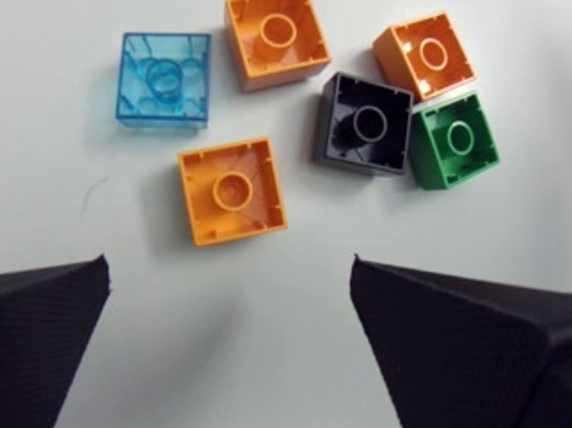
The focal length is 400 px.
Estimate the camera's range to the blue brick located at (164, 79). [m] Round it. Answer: 0.14 m.
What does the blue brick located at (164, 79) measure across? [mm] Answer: 32 mm.
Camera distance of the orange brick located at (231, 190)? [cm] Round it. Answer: 14 cm.
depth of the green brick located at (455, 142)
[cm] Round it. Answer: 15 cm.
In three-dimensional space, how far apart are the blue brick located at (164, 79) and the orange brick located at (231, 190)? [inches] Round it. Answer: 2 in.
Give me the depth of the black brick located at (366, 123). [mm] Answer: 145 mm.
